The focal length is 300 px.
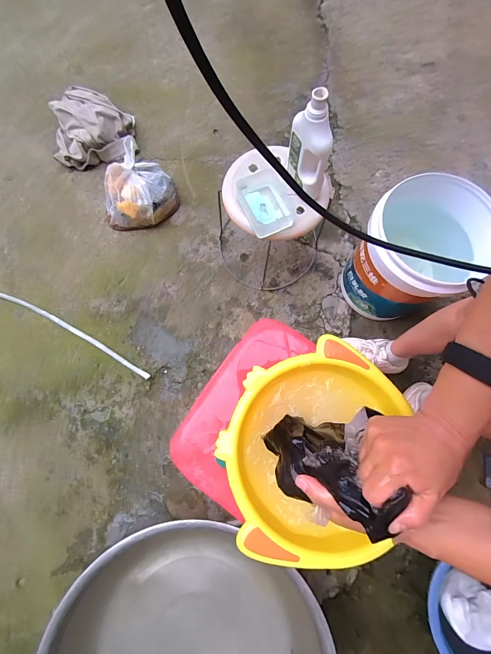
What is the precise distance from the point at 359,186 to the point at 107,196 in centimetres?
93.7

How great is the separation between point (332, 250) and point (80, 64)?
130.0cm

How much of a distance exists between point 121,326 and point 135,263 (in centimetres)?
23.7

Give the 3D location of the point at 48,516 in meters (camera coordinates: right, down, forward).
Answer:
(-0.569, 0.549, 0.856)

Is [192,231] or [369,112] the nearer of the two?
[192,231]

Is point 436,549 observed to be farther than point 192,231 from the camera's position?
No

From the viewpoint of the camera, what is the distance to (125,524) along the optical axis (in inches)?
33.77

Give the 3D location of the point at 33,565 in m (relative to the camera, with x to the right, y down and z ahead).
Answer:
(-0.595, 0.667, 0.829)

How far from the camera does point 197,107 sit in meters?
1.23

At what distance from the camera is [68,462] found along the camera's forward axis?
0.89 m

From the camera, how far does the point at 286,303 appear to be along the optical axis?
1023 mm

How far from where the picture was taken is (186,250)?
107.8 cm

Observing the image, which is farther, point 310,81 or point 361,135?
point 310,81

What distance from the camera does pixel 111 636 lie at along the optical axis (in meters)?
0.75

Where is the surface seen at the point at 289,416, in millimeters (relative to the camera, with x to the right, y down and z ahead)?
(61, 126, 416)

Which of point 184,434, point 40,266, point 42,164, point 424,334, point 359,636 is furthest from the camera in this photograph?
point 42,164

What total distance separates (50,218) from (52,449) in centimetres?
81.3

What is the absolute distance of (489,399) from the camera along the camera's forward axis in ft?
0.89

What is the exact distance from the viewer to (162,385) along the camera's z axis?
960 millimetres

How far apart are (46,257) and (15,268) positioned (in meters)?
0.10

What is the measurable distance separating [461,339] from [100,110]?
4.427ft

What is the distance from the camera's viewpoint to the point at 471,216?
0.83 metres

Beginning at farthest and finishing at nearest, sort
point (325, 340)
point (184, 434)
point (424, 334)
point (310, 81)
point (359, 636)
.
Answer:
point (310, 81) → point (359, 636) → point (424, 334) → point (184, 434) → point (325, 340)
